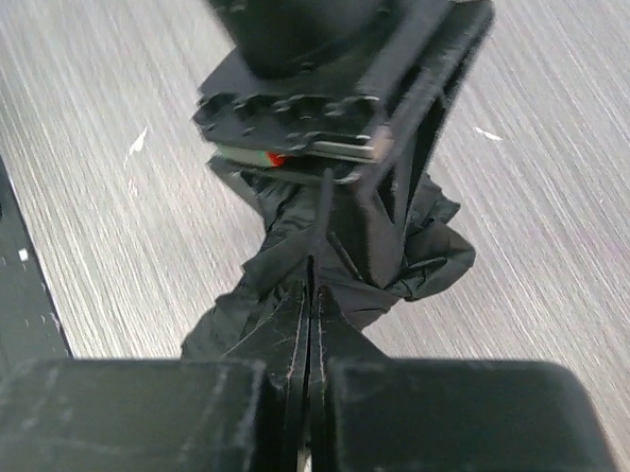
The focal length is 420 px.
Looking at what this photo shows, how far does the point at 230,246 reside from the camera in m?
0.320

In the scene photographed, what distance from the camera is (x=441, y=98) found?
0.155 m

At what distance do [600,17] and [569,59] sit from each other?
6.0cm

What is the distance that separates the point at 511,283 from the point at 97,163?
13.49 inches

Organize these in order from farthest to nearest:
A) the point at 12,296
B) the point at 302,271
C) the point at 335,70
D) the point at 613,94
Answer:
the point at 613,94, the point at 12,296, the point at 302,271, the point at 335,70

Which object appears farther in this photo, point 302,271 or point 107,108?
point 107,108

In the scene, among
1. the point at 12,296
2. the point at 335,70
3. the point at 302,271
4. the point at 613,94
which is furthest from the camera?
the point at 613,94

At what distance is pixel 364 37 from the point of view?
123 mm

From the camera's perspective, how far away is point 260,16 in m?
0.115

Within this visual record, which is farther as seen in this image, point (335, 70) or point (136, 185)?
point (136, 185)

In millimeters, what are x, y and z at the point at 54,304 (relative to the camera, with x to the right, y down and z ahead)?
(-191, 51, 303)

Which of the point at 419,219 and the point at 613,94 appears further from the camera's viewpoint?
the point at 613,94

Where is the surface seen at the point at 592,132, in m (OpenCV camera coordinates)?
(0.247, -0.093, 0.368)

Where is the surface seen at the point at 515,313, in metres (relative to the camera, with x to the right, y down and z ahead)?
(0.160, 0.062, 0.327)

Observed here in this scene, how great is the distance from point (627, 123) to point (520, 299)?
0.650 ft

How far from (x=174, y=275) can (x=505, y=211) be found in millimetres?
270

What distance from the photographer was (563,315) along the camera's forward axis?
0.330 m

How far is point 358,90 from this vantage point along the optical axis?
11.1cm

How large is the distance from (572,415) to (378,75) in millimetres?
100

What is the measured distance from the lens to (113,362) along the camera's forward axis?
34 millimetres

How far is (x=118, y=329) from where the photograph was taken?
301 millimetres

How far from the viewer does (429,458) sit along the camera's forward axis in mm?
29

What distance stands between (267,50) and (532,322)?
30.3 centimetres
